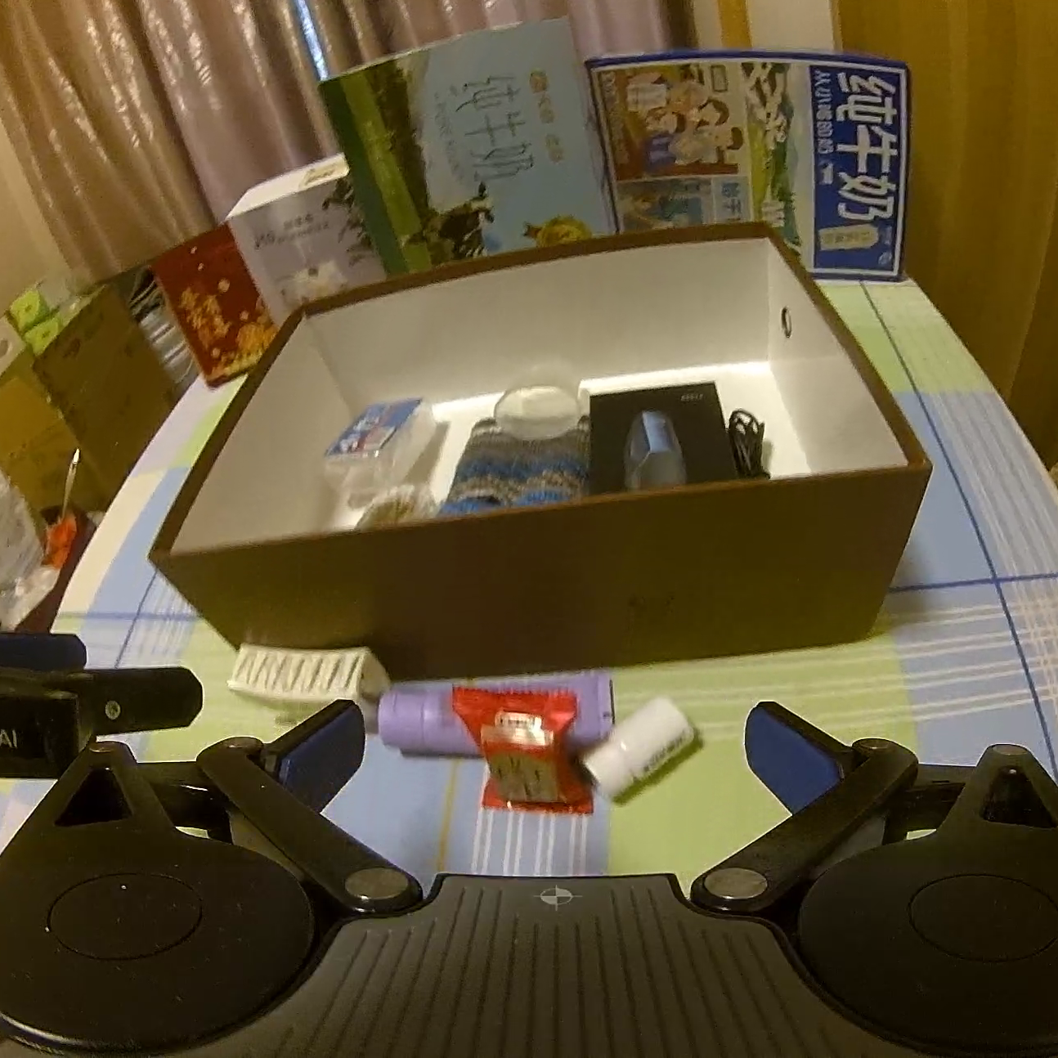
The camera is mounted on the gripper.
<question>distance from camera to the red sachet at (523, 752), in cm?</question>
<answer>23.1 centimetres</answer>
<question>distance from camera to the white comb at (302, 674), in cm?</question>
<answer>28.3 centimetres</answer>
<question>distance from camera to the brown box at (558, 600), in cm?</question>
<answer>25.4 centimetres</answer>
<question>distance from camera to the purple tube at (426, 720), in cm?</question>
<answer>27.2 centimetres</answer>
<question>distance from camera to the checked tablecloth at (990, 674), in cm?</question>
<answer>25.0 centimetres</answer>
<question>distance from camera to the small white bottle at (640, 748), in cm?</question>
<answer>24.8 centimetres</answer>
